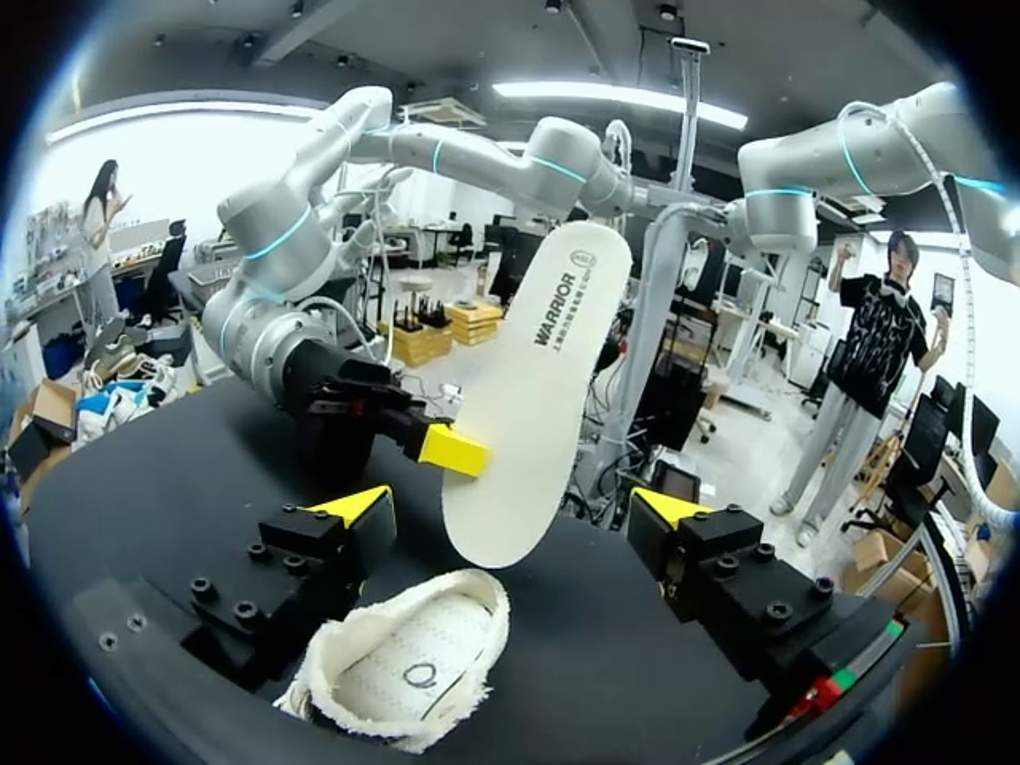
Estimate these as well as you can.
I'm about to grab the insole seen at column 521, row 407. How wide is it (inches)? 2.9 in.
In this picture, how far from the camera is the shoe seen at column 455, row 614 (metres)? 0.216 m.
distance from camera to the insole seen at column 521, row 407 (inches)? 8.4 in.
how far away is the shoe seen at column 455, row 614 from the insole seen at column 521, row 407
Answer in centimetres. 17.8 cm.
